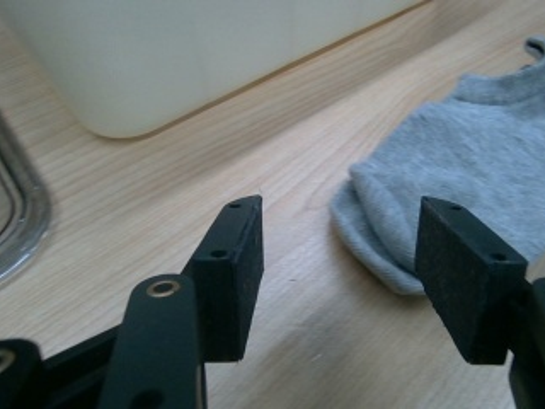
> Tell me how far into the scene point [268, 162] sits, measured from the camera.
The range from the camera to point [268, 162] is 0.17 meters.
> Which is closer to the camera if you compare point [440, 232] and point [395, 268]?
Of point [440, 232] and point [395, 268], nearest the camera position is point [440, 232].
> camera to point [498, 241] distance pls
Point [498, 241] has a depth from the camera of 0.07 meters.
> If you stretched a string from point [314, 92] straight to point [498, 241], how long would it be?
The direct distance between point [314, 92] and point [498, 241] works out to 0.15 meters.
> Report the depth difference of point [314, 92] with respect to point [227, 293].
The camera's distance to point [314, 92] is greater than its distance to point [227, 293] by 0.13 meters.
